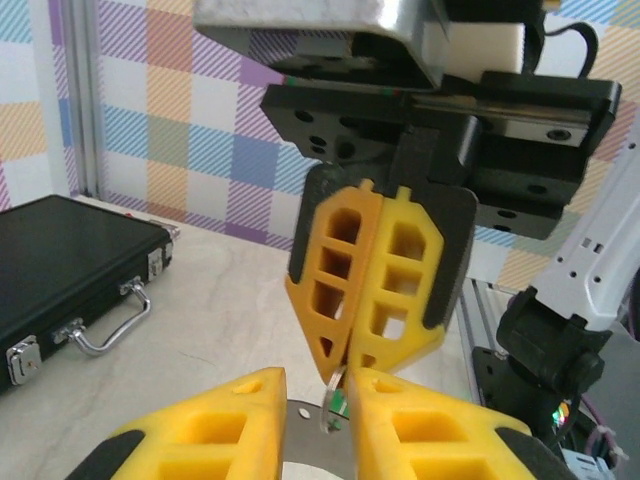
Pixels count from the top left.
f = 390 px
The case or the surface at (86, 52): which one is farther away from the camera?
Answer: The surface at (86, 52).
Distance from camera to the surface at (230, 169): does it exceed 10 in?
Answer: Yes.
